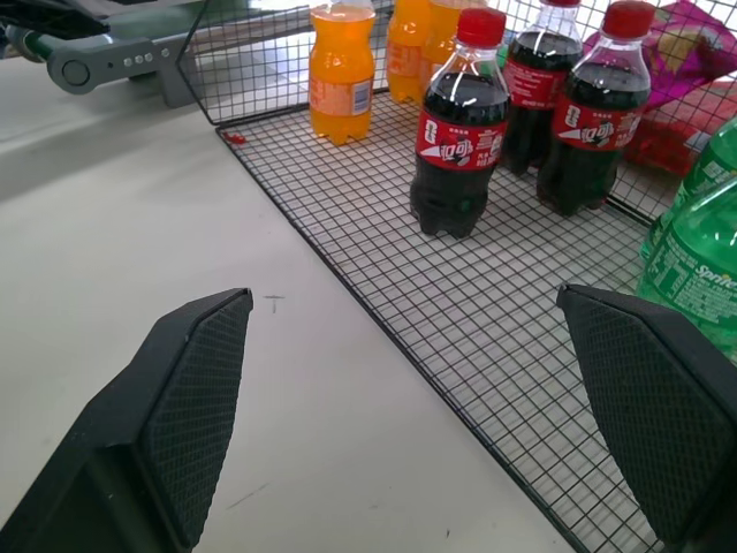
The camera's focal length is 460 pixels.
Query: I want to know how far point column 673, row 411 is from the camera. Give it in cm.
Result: roughly 6.6 cm
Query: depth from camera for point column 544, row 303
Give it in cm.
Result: roughly 32.2 cm
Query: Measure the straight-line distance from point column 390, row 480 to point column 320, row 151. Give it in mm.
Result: roughly 326 mm
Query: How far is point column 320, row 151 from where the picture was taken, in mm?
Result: roughly 454 mm
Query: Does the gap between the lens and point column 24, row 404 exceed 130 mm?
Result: yes
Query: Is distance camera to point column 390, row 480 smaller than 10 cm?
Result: no
